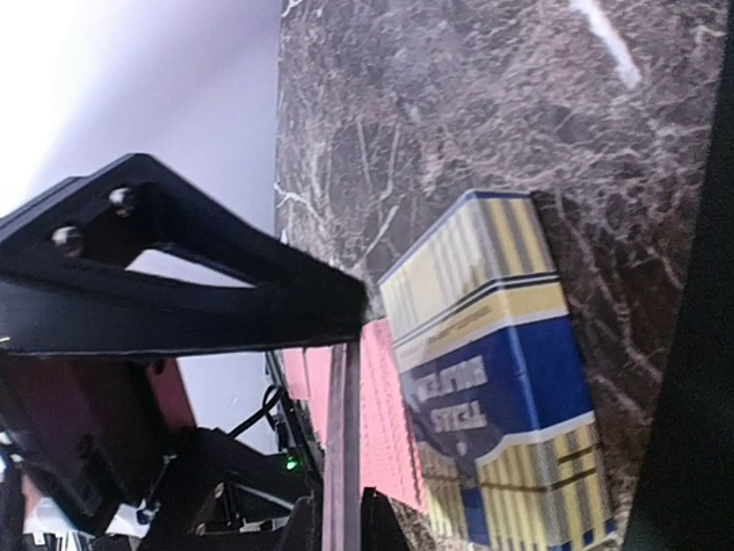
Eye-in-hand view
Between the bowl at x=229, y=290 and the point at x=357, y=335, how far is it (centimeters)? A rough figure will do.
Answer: not visible
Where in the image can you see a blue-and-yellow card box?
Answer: x=502, y=386
